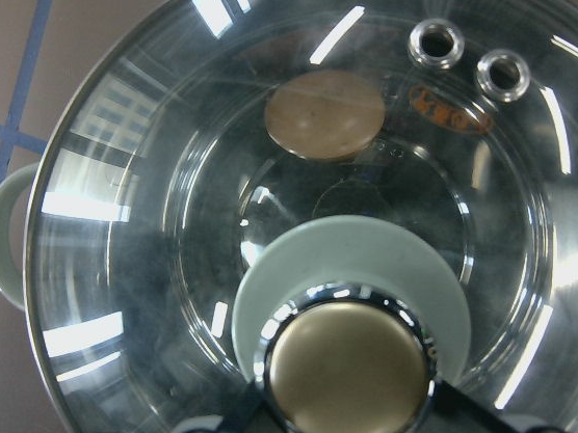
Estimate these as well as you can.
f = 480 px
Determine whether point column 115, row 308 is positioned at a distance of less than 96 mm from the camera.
no

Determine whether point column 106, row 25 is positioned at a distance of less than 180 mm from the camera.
no

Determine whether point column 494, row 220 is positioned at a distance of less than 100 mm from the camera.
no

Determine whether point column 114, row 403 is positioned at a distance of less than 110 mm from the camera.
no

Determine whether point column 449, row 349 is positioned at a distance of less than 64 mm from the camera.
no

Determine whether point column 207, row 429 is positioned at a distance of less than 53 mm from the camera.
no

